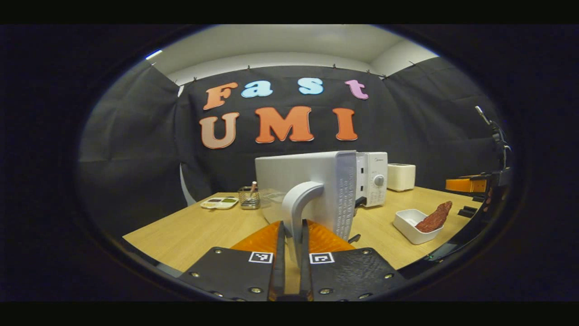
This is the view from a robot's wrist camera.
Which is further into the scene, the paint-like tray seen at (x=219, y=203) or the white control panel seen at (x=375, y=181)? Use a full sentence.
Of the paint-like tray seen at (x=219, y=203) and the white control panel seen at (x=375, y=181), the one farther from the camera is the paint-like tray.
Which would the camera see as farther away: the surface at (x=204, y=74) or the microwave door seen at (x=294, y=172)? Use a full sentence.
Of the surface at (x=204, y=74) and the microwave door seen at (x=294, y=172), the one with the larger depth is the surface at (x=204, y=74).
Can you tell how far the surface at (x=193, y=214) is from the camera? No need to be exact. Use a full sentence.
The surface at (x=193, y=214) is at a depth of 457 millimetres.
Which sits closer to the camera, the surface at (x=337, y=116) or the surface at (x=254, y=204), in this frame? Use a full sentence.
Between the surface at (x=337, y=116) and the surface at (x=254, y=204), the one that comes first in depth is the surface at (x=254, y=204).
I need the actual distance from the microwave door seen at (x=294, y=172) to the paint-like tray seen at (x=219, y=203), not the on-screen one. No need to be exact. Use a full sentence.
The actual distance between the microwave door seen at (x=294, y=172) and the paint-like tray seen at (x=219, y=203) is close to 588 millimetres.
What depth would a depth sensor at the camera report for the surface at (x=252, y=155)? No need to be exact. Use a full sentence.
The surface at (x=252, y=155) lies at roughly 924 millimetres from the camera.
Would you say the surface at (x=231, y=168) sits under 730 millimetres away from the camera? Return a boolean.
False
